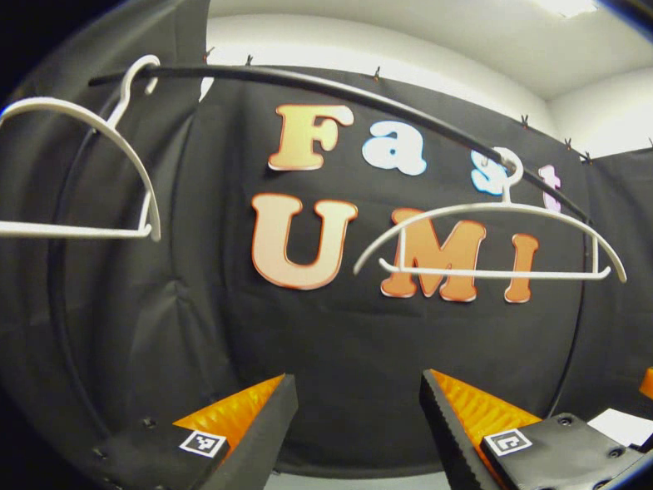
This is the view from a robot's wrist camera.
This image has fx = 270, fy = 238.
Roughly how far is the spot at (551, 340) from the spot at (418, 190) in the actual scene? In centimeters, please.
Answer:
80.8 cm
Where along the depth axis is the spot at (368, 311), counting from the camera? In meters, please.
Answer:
0.724 m
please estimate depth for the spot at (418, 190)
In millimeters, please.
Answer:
793 mm
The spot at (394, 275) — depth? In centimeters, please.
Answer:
72.1 cm
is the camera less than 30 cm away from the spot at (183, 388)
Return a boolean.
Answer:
false
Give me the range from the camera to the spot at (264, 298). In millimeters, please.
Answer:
751 mm
